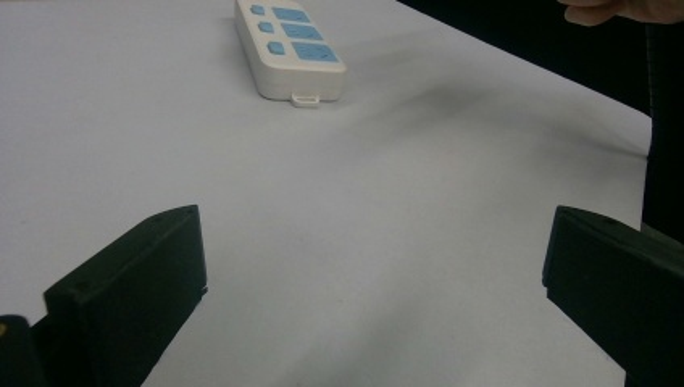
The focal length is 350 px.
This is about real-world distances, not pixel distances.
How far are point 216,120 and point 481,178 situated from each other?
20.2cm

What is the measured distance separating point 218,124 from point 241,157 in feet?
0.124

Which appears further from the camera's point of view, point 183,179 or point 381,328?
point 183,179

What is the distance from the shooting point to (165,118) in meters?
0.236

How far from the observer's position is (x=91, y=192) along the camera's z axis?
0.180 m

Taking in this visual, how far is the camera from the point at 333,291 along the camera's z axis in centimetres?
17.2

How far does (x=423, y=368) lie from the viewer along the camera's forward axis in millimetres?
155

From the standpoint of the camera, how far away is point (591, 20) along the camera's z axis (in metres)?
0.278

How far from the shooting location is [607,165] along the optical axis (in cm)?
33.7

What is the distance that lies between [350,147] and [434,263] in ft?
0.349

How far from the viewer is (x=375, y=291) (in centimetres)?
17.7

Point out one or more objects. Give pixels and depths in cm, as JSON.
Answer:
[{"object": "power strip", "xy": [289, 49], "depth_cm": 29.0}]

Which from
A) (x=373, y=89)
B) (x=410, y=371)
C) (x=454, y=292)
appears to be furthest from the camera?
(x=373, y=89)

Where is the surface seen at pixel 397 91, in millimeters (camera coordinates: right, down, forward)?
(55, -101, 345)

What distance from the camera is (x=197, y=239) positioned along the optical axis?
8.2 centimetres

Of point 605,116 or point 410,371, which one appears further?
point 605,116

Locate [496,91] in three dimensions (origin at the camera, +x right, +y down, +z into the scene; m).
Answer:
(0.179, -0.119, 0.405)

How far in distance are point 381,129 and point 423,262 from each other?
0.129 meters
